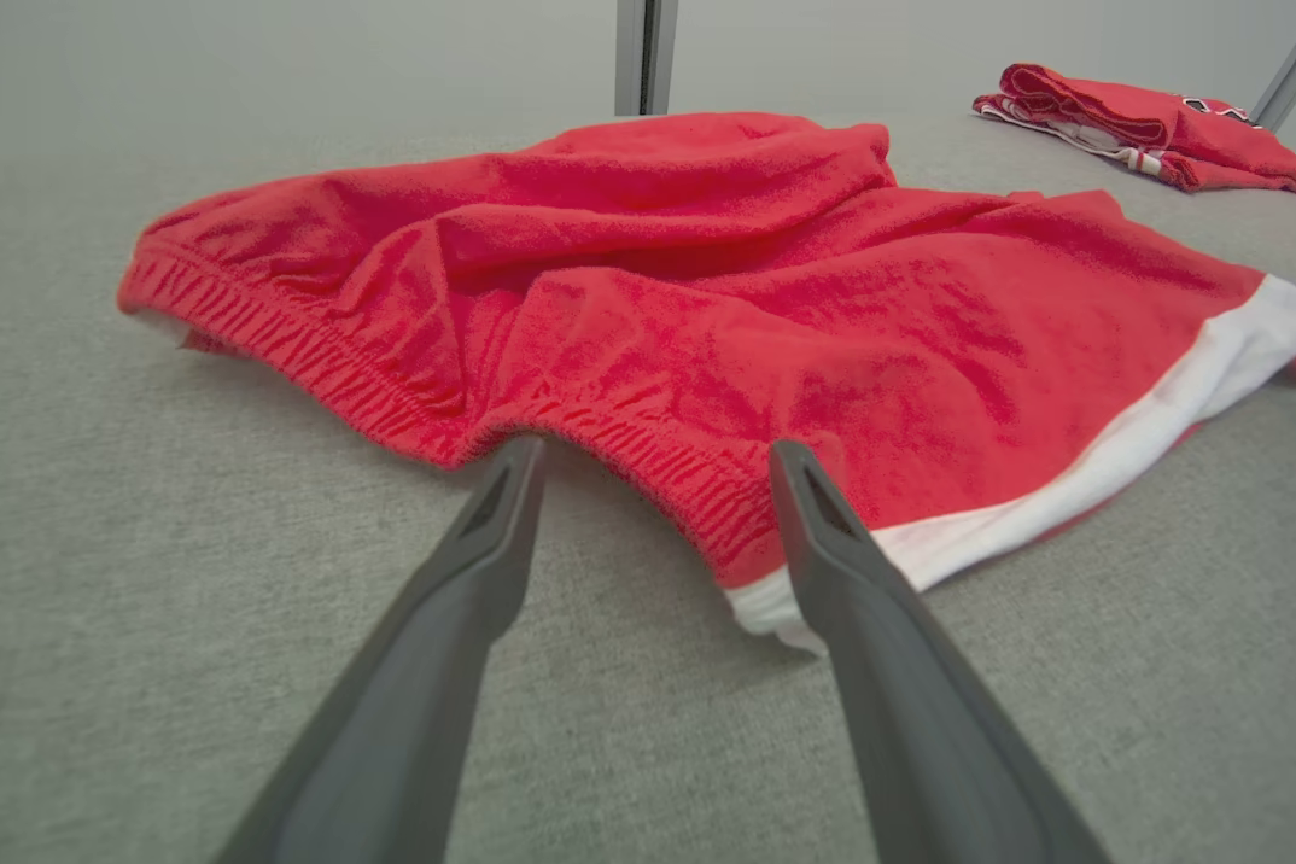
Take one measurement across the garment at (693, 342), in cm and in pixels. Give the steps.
Real span ≈ 27.5 cm
Edge pixels: (206, 199), (1138, 473)
Span in pixels = sqrt((1138 - 206)^2 + (473 - 199)^2) = 971 px
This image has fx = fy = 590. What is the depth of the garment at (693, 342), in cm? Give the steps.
Depth = focal length * real span / span in pixels = 590 * 27.5 / 971 = 16.7 cm
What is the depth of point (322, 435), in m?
0.159
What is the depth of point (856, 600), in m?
0.073
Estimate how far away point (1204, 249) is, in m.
0.308
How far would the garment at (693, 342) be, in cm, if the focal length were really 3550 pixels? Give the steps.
Depth = focal length * real span / span in pixels = 3550 * 27.5 / 971 = 100.5 cm
